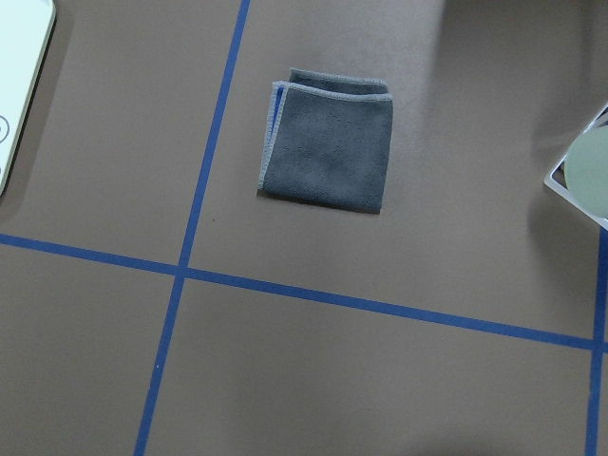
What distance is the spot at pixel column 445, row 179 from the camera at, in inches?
about 17.2 in
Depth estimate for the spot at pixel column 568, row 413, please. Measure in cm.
about 39.3 cm
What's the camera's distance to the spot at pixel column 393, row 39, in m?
about 0.468 m
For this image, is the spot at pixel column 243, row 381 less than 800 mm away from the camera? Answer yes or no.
yes
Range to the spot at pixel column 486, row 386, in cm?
about 40.1 cm
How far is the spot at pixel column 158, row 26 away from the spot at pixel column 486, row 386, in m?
about 0.502 m
